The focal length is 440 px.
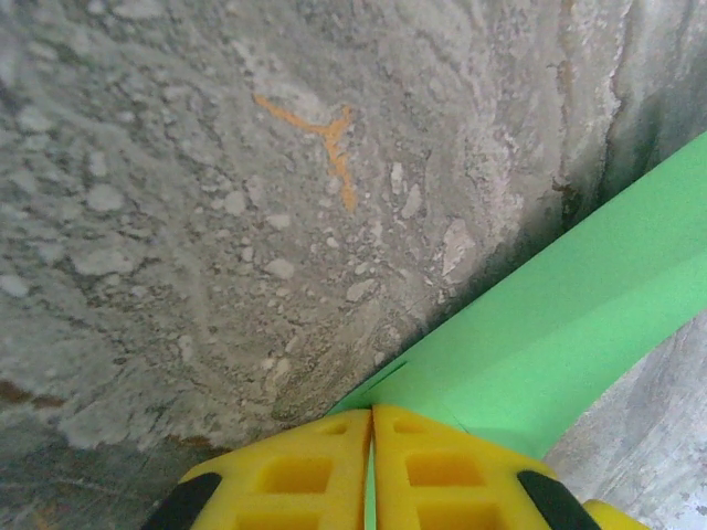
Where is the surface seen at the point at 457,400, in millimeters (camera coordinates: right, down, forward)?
(24, 33, 107)

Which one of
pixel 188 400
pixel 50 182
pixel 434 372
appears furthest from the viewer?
pixel 434 372

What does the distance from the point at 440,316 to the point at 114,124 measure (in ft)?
0.219

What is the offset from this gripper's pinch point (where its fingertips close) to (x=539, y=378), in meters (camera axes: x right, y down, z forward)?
(0.051, -0.002, 0.032)

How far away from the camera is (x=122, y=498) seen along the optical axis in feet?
0.221

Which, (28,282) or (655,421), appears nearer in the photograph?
(28,282)

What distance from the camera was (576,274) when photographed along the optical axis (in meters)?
0.106

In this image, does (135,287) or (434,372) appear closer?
(135,287)

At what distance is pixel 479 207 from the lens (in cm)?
8.1

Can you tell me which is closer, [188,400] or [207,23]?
[207,23]

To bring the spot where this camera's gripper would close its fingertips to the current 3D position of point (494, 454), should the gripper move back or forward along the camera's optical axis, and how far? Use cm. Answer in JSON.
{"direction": "back", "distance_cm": 2.6}

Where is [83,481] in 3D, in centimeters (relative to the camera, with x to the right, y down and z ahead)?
(-4.0, 3.2, 6.2)

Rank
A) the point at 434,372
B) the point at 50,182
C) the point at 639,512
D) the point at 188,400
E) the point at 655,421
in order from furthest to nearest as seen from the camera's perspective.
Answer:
the point at 639,512
the point at 655,421
the point at 434,372
the point at 188,400
the point at 50,182

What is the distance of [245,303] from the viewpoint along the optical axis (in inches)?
2.49

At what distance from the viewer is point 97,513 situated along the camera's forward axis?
66 mm

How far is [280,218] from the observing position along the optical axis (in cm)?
6.0

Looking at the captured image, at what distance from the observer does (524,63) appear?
71 millimetres

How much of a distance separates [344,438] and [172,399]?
0.028m

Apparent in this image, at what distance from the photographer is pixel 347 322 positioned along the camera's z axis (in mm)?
76

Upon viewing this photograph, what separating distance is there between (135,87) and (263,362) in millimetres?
43

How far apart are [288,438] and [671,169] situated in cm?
10.0

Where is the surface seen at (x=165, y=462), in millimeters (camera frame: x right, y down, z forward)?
(-31, 31, 69)

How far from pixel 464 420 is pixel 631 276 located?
0.064m

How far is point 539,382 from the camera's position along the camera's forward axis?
12.6 centimetres

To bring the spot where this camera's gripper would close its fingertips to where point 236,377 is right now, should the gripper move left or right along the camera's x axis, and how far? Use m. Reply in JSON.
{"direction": "left", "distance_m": 0.021}

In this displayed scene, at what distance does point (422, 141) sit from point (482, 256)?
1.23 inches

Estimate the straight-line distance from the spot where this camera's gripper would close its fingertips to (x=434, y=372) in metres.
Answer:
0.019
